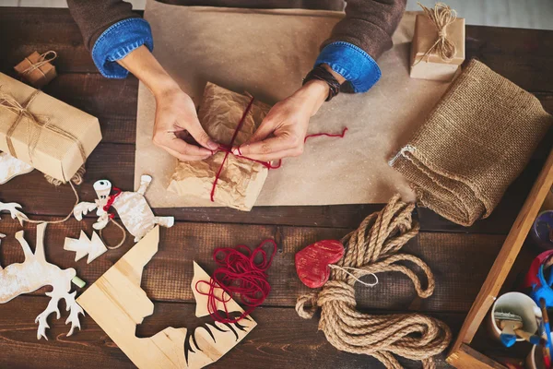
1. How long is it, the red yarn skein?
I'd say 0.17 m.
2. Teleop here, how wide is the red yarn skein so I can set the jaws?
About 0.12 m, judging by the image.
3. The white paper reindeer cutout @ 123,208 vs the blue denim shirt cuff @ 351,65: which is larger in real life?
bigger is the white paper reindeer cutout
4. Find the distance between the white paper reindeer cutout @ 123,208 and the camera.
Depth: 1.38 m.
